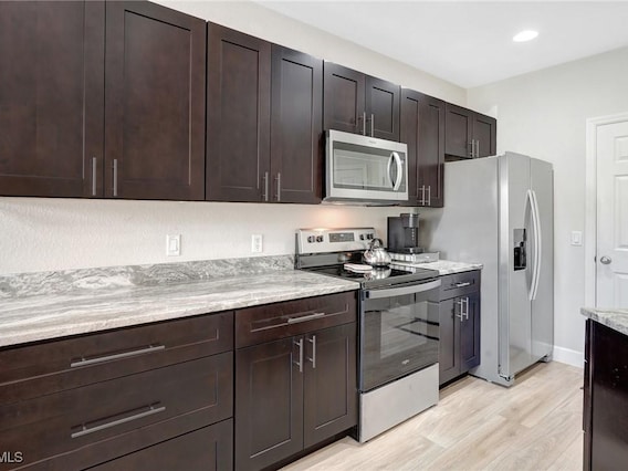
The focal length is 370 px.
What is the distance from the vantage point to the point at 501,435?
2.30 m

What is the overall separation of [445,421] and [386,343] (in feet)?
2.30

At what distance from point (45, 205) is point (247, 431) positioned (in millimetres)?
1447

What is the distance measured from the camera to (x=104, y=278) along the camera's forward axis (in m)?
1.87

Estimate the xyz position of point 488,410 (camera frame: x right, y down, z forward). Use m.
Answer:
(1.20, 1.21, 2.59)

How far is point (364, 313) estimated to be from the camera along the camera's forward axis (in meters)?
2.15

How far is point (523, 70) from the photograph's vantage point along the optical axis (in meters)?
3.58

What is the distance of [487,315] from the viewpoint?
3.04 metres

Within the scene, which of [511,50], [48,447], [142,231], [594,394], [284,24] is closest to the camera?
[48,447]

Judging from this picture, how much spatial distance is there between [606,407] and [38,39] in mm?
2550

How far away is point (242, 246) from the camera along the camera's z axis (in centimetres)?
242

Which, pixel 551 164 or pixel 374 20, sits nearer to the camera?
pixel 374 20

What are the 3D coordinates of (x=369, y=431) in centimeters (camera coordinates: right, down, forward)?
(33, 116, 220)

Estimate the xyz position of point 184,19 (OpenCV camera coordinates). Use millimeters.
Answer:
(-636, -1056, 1783)

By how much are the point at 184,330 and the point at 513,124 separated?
369 cm

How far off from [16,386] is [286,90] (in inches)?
74.2

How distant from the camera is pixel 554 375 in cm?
320

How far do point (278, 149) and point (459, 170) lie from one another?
176 centimetres

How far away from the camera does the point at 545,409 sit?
262 cm

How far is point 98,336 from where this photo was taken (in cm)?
131

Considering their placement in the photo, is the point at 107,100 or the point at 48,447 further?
the point at 107,100

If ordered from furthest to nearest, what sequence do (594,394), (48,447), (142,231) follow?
1. (142,231)
2. (594,394)
3. (48,447)

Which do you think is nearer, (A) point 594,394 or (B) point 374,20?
(A) point 594,394
